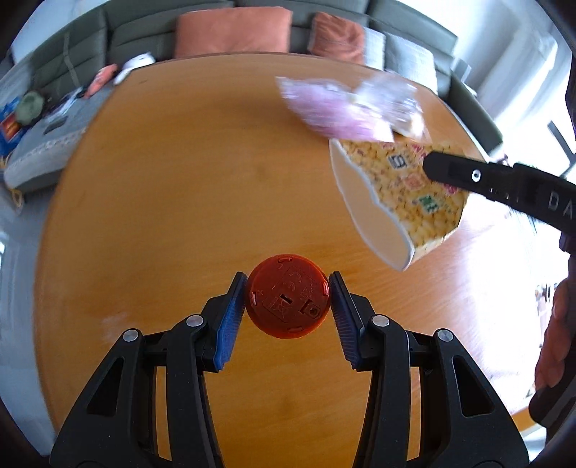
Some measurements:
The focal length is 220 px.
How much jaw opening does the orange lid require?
0.037 meters, roughly.
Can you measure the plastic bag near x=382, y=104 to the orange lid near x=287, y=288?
Around 0.226 meters, point to point.
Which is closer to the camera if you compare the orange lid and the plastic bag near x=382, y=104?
The orange lid.
